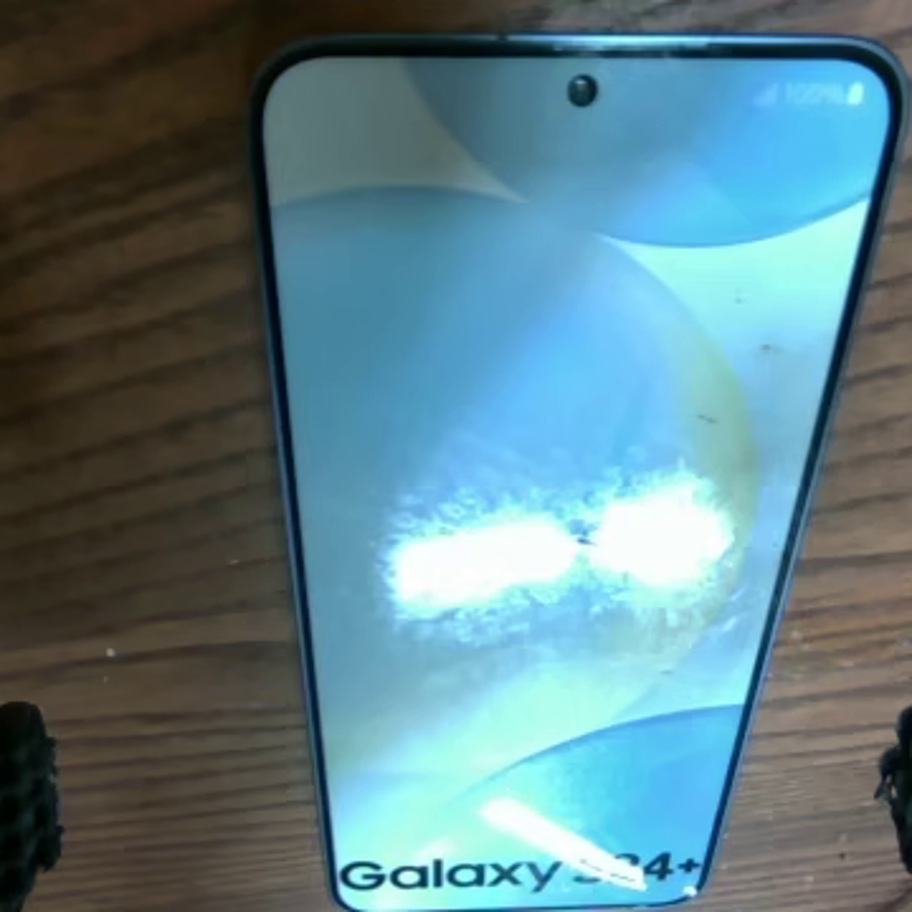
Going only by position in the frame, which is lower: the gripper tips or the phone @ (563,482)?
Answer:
the gripper tips
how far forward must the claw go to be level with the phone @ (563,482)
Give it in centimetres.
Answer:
3.2
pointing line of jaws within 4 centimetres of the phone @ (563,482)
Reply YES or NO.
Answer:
YES
